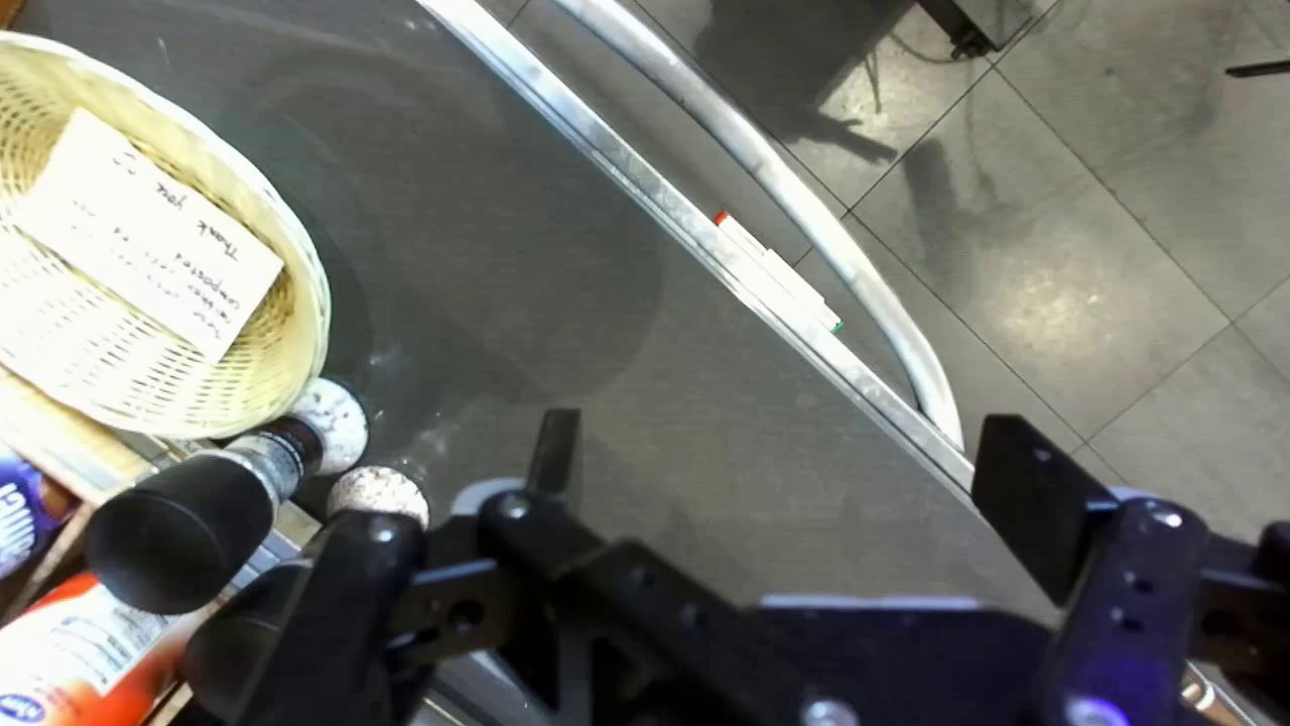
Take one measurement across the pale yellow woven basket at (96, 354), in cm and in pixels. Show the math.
Real size ≈ 16.7 cm
Edges: (165, 100), (165, 437)
Apparent size = 437 - 100 = 337 px
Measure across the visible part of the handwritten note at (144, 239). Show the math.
Real size ≈ 7.1 cm
Edges: (111, 288), (183, 184)
Apparent size = sqrt((183 - 111)^2 + (288 - 184)^2) = 126 px
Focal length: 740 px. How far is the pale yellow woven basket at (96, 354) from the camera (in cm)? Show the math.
Distance from the camera = focal length * real size / apparent size = 740 * 16.7 / 337 = 36.7 cm
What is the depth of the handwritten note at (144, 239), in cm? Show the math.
Distance from the camera = focal length * real size / apparent size = 740 * 7.1 / 126 = 41.7 cm
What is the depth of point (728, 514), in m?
0.446
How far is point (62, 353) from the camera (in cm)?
37.8
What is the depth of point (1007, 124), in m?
1.213
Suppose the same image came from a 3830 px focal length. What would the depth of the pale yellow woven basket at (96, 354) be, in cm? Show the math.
Distance from the camera = focal length * real size / apparent size = 3830 * 16.7 / 337 = 189.8 cm
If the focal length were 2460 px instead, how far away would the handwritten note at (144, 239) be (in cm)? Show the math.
Distance from the camera = focal length * real size / apparent size = 2460 * 7.1 / 126 = 138.6 cm
